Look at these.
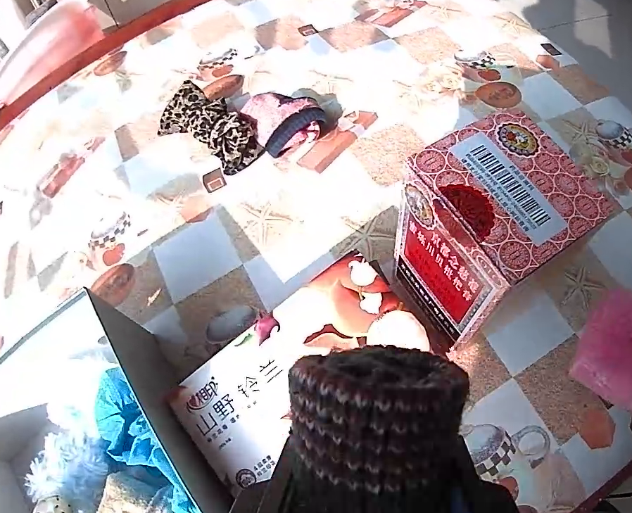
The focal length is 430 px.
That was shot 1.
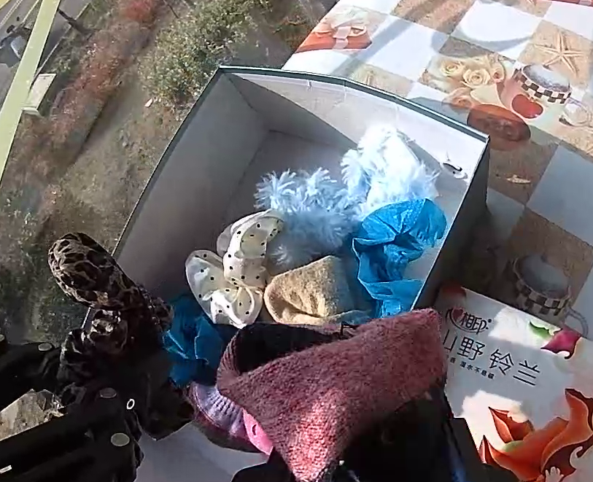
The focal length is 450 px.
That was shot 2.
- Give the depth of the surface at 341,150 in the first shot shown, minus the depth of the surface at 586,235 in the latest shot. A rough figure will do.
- 12 centimetres
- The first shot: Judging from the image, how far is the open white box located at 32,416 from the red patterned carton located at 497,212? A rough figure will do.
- approx. 38 centimetres
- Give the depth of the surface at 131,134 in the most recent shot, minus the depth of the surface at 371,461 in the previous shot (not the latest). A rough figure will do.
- 164 centimetres
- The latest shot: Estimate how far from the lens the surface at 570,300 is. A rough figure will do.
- approx. 27 centimetres
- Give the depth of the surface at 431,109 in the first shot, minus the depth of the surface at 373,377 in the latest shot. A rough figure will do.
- 31 centimetres
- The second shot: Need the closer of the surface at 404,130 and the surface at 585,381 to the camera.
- the surface at 585,381
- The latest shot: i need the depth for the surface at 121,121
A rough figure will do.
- approx. 177 centimetres
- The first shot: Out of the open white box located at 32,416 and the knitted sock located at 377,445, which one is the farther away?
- the open white box
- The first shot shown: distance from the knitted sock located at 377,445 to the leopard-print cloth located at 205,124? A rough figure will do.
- approx. 34 centimetres
